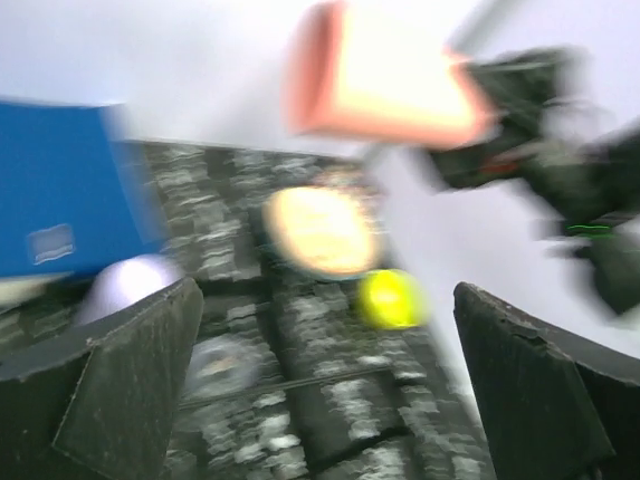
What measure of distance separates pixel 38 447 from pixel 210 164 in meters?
0.753

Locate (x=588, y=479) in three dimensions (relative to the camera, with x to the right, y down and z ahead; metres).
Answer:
(0.046, 0.041, 0.073)

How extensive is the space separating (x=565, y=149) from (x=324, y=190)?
53.6 centimetres

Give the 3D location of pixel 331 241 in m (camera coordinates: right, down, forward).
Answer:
(0.020, 0.003, 0.779)

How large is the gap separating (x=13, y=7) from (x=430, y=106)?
503 millimetres

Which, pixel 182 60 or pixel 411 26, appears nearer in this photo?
pixel 411 26

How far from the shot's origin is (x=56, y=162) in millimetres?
549

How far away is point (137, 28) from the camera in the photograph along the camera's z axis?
1.879 ft

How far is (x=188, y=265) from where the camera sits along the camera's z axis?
643mm

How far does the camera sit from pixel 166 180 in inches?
28.12

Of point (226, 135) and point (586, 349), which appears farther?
point (226, 135)

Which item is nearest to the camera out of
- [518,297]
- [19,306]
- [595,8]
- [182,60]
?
[19,306]

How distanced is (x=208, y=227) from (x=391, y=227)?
16.88 inches

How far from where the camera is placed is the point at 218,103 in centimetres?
74.0

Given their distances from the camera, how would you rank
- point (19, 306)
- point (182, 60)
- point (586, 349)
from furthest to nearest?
1. point (182, 60)
2. point (19, 306)
3. point (586, 349)

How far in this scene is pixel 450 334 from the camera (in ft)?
2.818

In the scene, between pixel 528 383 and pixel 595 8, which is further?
pixel 595 8

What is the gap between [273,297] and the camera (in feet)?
2.256

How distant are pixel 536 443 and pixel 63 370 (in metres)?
0.092

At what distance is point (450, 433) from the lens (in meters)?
0.714

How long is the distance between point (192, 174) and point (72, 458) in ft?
2.332

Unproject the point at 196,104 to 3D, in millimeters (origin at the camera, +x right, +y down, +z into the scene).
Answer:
(-205, -225, 723)

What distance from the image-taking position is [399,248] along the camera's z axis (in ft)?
3.066
